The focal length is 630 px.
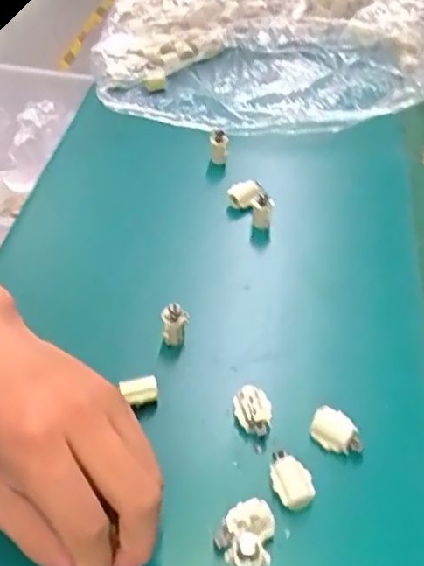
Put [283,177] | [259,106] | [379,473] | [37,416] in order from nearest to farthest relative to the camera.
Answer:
[37,416] → [379,473] → [259,106] → [283,177]

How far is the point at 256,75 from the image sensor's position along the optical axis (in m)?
0.637

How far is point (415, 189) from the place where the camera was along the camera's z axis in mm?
535

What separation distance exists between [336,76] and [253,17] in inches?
4.88

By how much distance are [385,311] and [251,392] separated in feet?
0.519

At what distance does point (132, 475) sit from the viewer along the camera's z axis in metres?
0.280

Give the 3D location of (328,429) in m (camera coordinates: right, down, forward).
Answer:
(0.064, 0.081, 0.356)

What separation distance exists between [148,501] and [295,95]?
17.45 inches

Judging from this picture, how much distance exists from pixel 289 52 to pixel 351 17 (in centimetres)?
7.8

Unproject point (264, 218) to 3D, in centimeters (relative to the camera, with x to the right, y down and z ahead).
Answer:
(4.0, -4.9, 47.5)

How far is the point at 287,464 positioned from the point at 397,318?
167mm

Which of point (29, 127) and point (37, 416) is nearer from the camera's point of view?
point (37, 416)

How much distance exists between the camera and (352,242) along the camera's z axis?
0.573 metres

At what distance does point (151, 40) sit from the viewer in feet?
2.158

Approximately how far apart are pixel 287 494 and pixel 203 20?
0.528 meters

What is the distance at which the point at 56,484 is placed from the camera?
0.265m

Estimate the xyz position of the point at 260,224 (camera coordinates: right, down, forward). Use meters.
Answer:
(0.037, -0.045, 0.477)

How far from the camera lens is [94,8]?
7.532 feet

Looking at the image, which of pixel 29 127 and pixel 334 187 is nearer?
pixel 334 187

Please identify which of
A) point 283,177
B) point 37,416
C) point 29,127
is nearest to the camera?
point 37,416

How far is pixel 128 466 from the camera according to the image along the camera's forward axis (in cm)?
28.1

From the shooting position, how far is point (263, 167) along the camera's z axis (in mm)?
699
